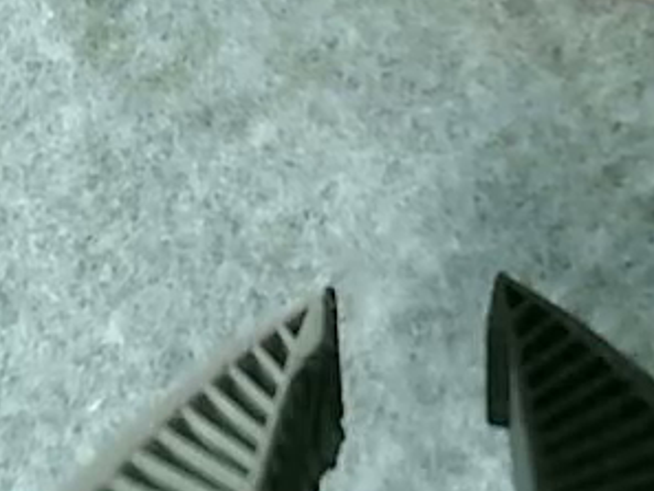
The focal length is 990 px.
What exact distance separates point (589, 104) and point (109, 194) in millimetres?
88

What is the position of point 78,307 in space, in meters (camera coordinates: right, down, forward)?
(-0.044, 0.011, 0.184)

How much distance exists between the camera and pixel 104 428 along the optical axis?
0.591 ft

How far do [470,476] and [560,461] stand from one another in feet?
0.166

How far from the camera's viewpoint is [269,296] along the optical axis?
0.533ft

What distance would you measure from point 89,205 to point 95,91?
0.067 feet

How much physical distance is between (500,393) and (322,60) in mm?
64

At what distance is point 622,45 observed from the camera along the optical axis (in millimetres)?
133

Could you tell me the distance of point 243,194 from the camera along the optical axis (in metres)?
0.165

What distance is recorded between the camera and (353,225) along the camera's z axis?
0.155m

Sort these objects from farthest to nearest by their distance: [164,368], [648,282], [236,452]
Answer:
[164,368] > [648,282] > [236,452]

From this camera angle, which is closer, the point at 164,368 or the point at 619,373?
the point at 619,373

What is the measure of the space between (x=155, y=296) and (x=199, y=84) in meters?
0.037

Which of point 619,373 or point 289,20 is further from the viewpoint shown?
point 289,20

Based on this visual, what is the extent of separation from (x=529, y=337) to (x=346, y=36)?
6.2 centimetres

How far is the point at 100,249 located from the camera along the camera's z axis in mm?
181

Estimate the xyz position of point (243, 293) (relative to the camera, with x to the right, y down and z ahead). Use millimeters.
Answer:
(-14, 8, 165)

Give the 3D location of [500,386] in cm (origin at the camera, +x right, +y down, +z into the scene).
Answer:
(2.1, 1.7, 11.9)

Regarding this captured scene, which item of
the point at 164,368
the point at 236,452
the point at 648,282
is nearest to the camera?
the point at 236,452

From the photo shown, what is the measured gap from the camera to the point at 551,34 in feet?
0.452

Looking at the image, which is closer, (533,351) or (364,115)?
(533,351)

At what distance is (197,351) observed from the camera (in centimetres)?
17.0

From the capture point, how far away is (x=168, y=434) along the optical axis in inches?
3.95
